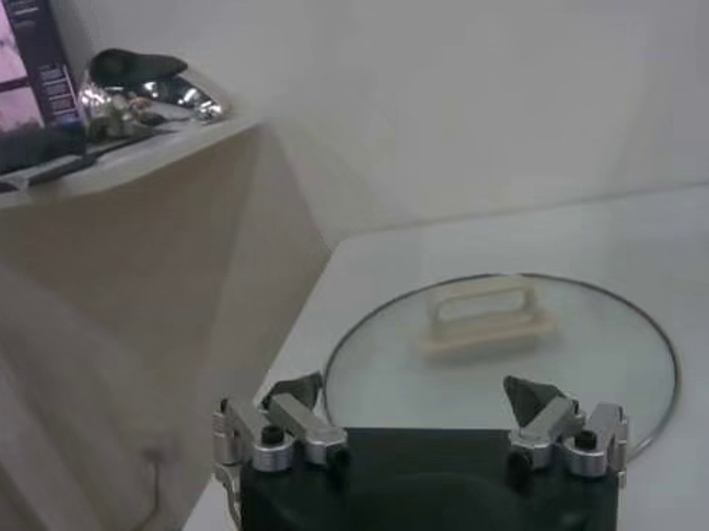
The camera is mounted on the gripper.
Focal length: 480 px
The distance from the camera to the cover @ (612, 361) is 353 mm.
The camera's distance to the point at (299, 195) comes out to 727 mm.
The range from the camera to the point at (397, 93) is 636 mm.
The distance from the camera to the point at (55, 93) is 673 mm.
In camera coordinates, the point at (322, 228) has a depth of 744 mm.
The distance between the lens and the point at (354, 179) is 700 mm.
